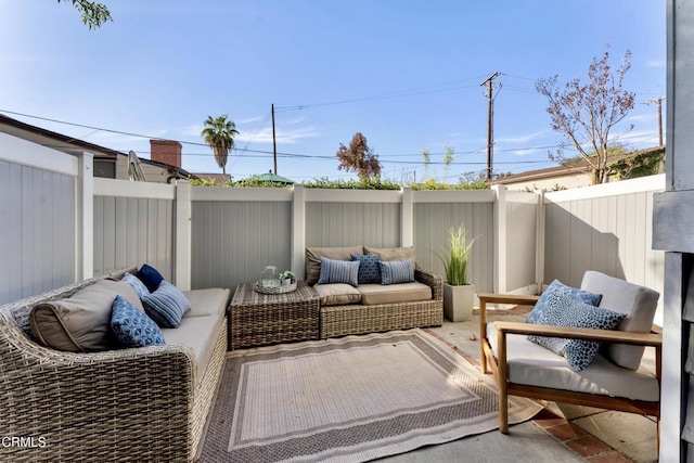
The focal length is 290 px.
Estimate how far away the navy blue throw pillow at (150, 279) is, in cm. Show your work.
Endpoints: (140, 267), (158, 287)
True span ~ 25.7 cm
Apparent span = sqrt((158 - 140)**2 + (287 - 267)**2) = 27 px
Depth = focal length * true span / apparent span = 290 * 25.7 / 27 = 276.0 cm
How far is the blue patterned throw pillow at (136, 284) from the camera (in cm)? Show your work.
Endpoints: (124, 274), (147, 295)
True span ~ 26.4 cm
Apparent span = sqrt((147 - 124)**2 + (295 - 274)**2) = 31 px
Depth = focal length * true span / apparent span = 290 * 26.4 / 31 = 247.0 cm
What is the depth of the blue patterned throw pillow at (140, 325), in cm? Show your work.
Endpoints: (111, 307), (165, 344)
True span ~ 37.2 cm
Apparent span = sqrt((165 - 111)**2 + (344 - 307)**2) = 65 px
Depth = focal length * true span / apparent span = 290 * 37.2 / 65 = 166.0 cm
